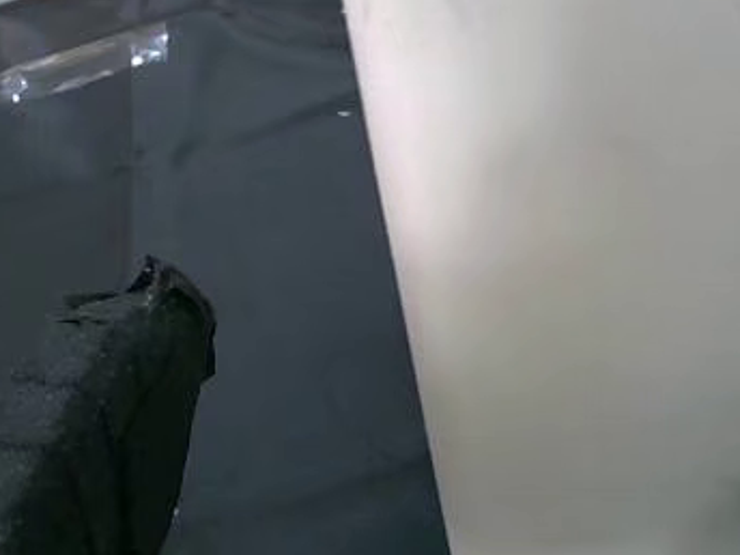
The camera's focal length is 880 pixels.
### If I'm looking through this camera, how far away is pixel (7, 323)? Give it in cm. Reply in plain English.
From the viewpoint of this photo, pixel (7, 323) is 28.1 cm away.

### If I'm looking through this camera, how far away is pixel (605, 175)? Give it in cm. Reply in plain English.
From the viewpoint of this photo, pixel (605, 175) is 6.3 cm away.

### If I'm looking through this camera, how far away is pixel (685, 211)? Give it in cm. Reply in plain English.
From the viewpoint of this photo, pixel (685, 211) is 6.4 cm away.

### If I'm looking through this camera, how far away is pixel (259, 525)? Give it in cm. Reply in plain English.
From the viewpoint of this photo, pixel (259, 525) is 18.8 cm away.

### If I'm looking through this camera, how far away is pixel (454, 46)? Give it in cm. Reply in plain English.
From the viewpoint of this photo, pixel (454, 46) is 6.0 cm away.

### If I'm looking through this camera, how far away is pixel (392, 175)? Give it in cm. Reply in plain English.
From the viewpoint of this photo, pixel (392, 175) is 7.0 cm away.

